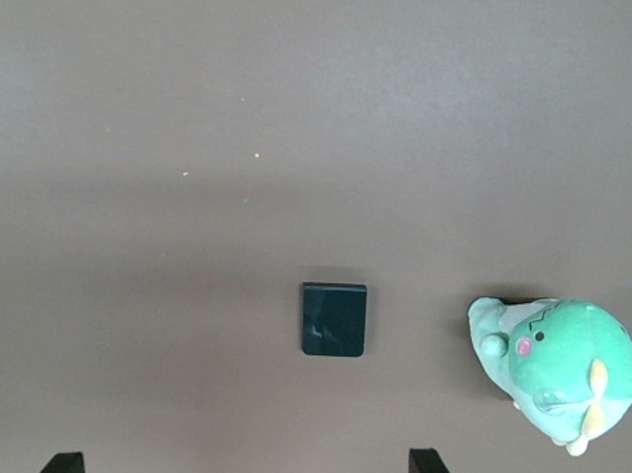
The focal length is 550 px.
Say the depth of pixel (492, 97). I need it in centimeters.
58.0 cm.
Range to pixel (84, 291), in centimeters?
63.8 cm.
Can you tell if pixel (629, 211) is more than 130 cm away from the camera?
No.
